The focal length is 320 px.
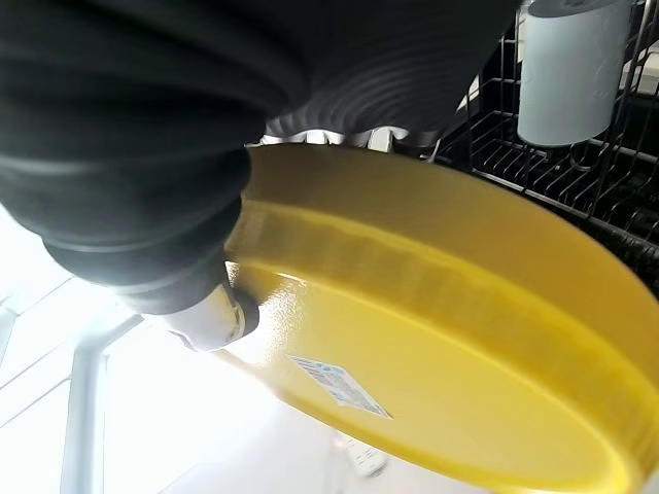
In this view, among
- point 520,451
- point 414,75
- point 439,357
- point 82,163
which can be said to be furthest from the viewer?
point 520,451

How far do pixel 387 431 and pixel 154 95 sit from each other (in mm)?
243

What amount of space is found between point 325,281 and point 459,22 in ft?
0.201

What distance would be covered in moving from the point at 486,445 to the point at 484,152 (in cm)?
39.8

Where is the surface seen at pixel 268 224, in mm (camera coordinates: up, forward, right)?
(11, 92, -13)

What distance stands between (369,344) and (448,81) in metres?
0.099

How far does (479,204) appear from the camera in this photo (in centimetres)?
8.7

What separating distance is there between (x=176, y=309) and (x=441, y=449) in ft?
0.692

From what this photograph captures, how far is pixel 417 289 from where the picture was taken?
8.2 centimetres

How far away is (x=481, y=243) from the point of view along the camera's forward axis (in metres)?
0.083

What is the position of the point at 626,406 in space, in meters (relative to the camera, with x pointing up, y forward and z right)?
(-0.038, 0.086, 0.085)

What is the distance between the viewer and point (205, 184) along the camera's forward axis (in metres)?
0.060

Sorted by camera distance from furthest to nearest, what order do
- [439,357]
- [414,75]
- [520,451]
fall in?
[520,451] > [439,357] > [414,75]

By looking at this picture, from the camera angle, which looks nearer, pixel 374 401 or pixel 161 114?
pixel 161 114

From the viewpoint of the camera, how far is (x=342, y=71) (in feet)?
0.221

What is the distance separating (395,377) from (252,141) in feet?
0.429

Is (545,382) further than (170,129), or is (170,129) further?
(545,382)

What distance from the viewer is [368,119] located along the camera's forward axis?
8.4 centimetres

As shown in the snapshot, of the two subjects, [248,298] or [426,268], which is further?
[248,298]

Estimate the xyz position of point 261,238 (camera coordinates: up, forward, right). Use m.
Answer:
(0.008, 0.093, -0.015)

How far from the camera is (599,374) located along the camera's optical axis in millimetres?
83

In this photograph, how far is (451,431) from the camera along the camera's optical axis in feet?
0.603

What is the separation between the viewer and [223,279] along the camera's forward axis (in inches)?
3.67
